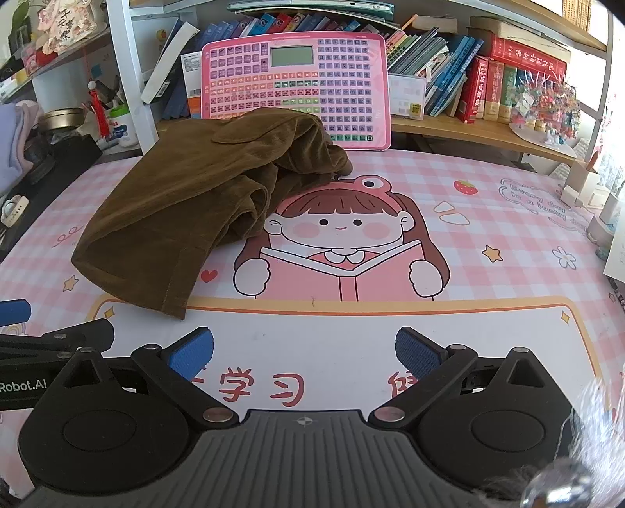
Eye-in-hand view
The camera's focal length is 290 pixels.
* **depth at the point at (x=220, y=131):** 318 mm
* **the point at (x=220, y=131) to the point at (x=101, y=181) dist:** 321 mm
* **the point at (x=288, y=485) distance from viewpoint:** 36 mm
